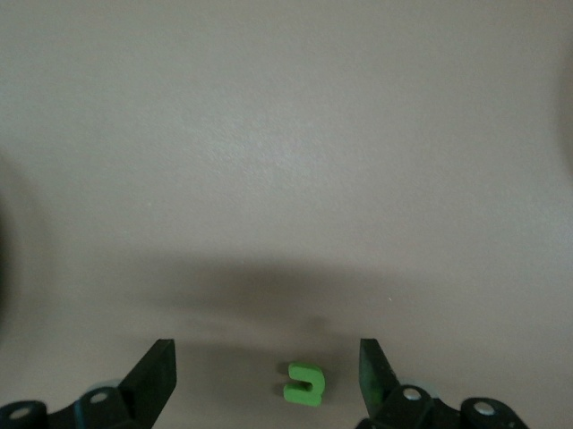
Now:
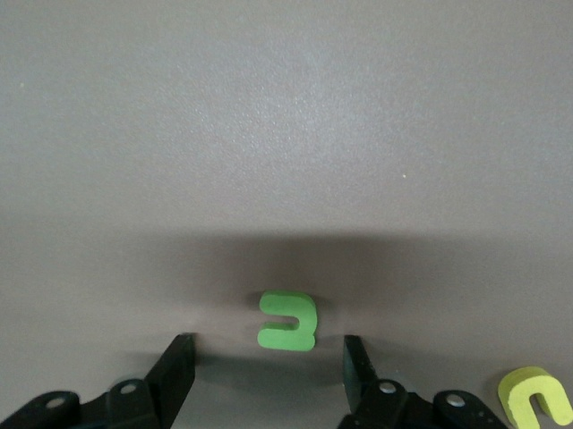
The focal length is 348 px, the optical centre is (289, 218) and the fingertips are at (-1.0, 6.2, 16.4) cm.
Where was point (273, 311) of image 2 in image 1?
[297, 378]
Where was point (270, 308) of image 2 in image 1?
[296, 376]
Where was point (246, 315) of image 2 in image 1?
[276, 377]
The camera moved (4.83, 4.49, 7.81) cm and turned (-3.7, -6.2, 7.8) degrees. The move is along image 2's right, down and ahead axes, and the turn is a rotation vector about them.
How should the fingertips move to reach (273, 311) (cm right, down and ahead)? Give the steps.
Match in image 1: (297, 378)
Lens distortion: small
Corrected for the turn = (297, 378) rotated by (3.7, 6.2, -7.8) degrees = (354, 348)
Parallax in x = 354 - 273 = 81 px
Pixels from centre = 354 - 289 = 65 px
Depth = (focal length · move right - pixels from centre · move ahead) / parallax = (348 · 4.83 - 65 · 7.81) / 81 = (1680.84 - 507.65) / 81 = 1173.19 / 81 = 14.5 cm
Right of the camera = (x - centre x) · depth / focal length = (273 - 289) · 14.5 / 348 = -0.7 cm
Down from the camera = (y - centre y) · depth / focal length = (311 - 218) · 14.5 / 348 = 3.9 cm
Offset = (right, down, depth) - fingertips = (-0.7, 3.9, 14.5) - (-1.0, 6.2, 16.4) = (0.3, -2.3, -1.9) cm
Is that point where the fingertips would close? no
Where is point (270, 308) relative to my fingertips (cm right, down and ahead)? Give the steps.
Match in image 1: (296, 376)
Lens distortion: small
Corrected for the turn = (296, 376) rotated by (3.7, 6.2, -7.8) degrees = (353, 346)
Parallax in x = 353 - 270 = 83 px
Pixels from centre = 353 - 289 = 64 px
Depth = (focal length · move right - pixels from centre · move ahead) / parallax = (348 · 4.83 - 64 · 7.81) / 83 = (1680.84 - 499.84) / 83 = 1181 / 83 = 14.2 cm
Right of the camera = (x - centre x) · depth / focal length = (270 - 289) · 14.2 / 348 = -0.8 cm
Down from the camera = (y - centre y) · depth / focal length = (308 - 218) · 14.2 / 348 = 3.7 cm
Offset = (right, down, depth) - fingertips = (-0.8, 3.7, 14.2) - (-1.0, 6.2, 16.4) = (0.2, -2.5, -2.2) cm
Is that point where the fingertips would close? no
